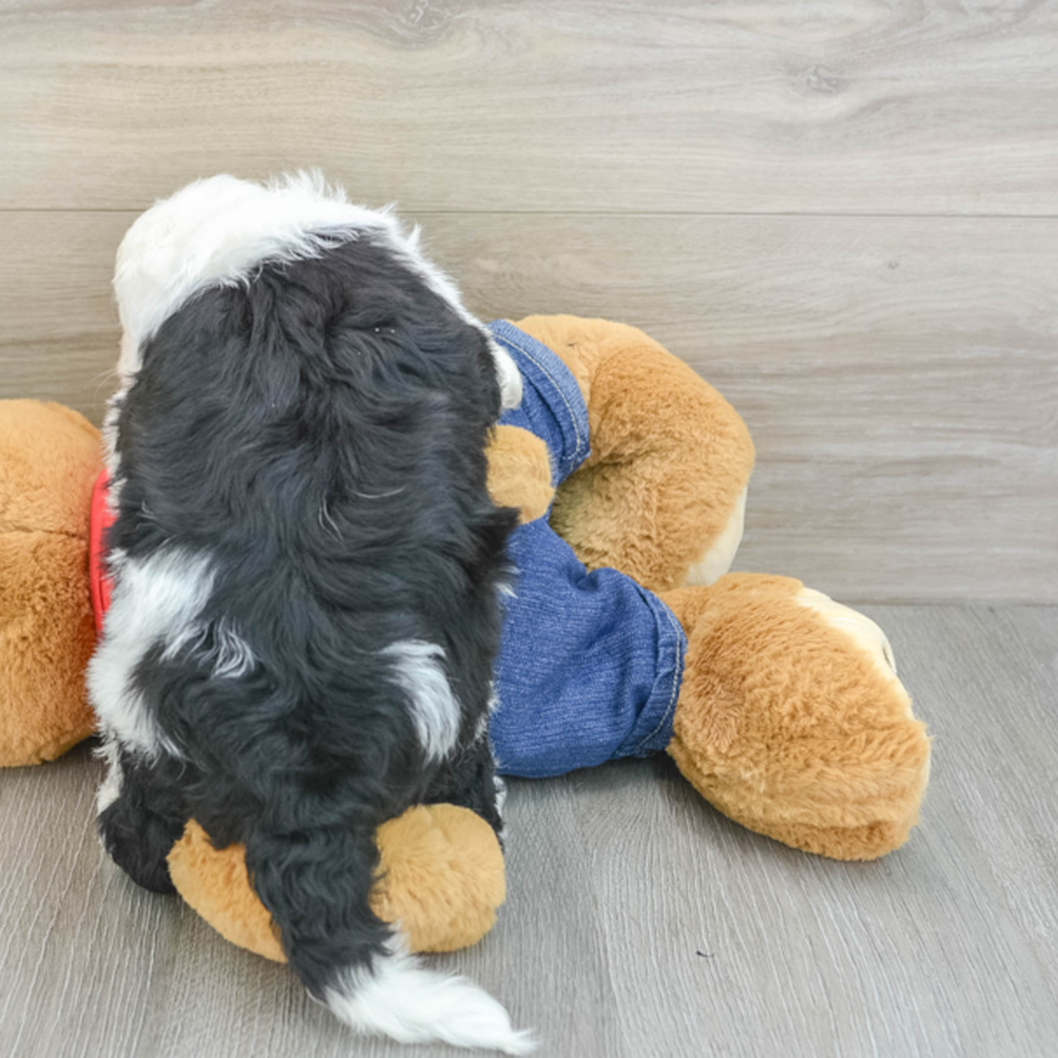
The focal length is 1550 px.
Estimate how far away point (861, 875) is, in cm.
61.8
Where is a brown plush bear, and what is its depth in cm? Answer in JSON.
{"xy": [16, 624], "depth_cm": 64.4}
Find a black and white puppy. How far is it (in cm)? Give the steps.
Location: (304, 568)
Endpoints: (276, 184), (346, 1022)
Size in pixels = sqrt((346 - 276)^2 + (1022 - 184)^2) = 841 px
Physical size ≈ 28.8 cm
Distance from the camera = focal length * physical size / size in pixels = 1550 * 28.8 / 841 = 53.1 cm
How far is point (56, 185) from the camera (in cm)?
72.7
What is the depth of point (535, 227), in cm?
72.8
